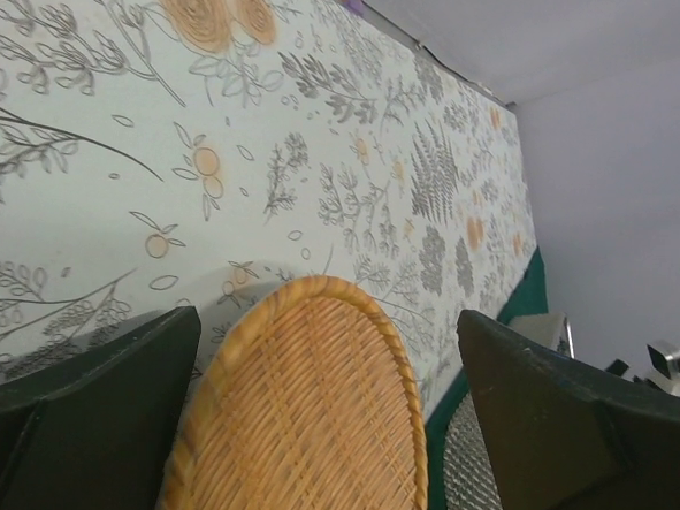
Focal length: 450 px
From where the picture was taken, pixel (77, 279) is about 12.4 cm away.
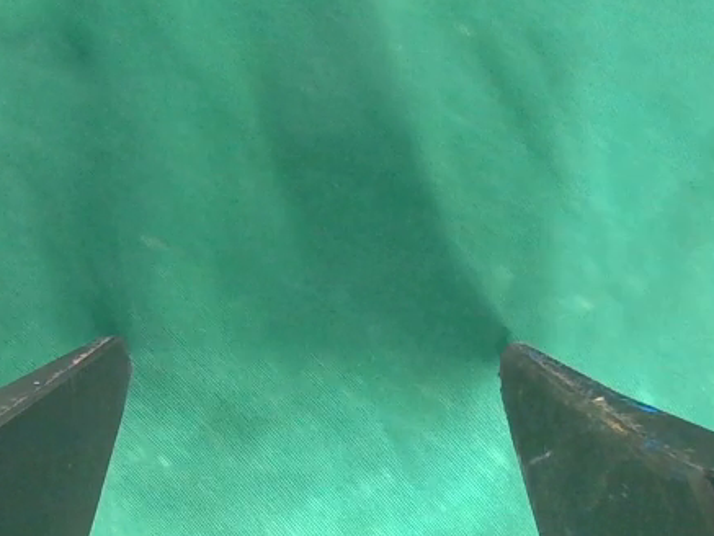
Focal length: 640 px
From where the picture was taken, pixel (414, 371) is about 15.8 cm away.
